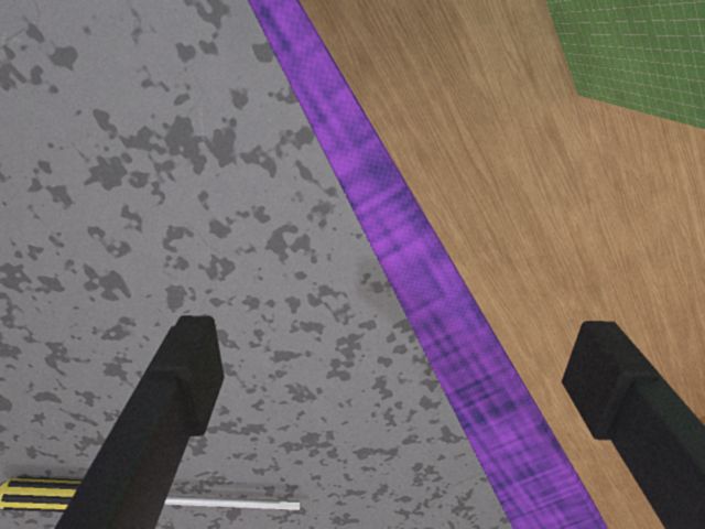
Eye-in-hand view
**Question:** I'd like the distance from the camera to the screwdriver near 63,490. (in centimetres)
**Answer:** 20.7 cm

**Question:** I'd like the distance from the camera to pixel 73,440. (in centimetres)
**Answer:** 20.3 cm

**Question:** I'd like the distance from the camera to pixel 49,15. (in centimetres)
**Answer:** 12.2 cm

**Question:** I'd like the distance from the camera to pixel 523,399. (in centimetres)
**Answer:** 20.3 cm

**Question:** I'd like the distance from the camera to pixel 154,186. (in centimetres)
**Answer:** 14.7 cm

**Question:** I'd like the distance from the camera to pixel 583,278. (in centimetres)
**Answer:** 98.9 cm

